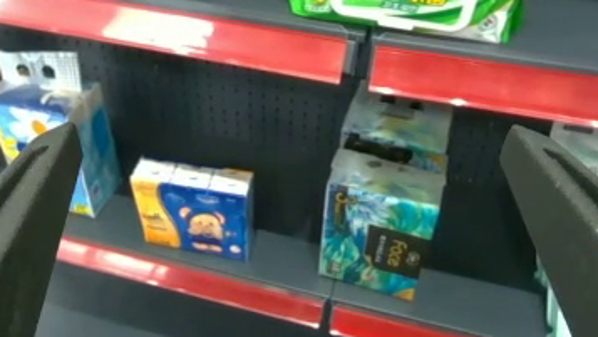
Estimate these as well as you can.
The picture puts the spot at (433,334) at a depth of 72 cm.
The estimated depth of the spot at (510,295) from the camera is 77 cm.
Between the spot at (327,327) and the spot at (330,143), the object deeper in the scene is the spot at (330,143).
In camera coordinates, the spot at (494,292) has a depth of 77 cm.
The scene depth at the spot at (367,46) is 49 cm.
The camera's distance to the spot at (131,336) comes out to 103 cm.
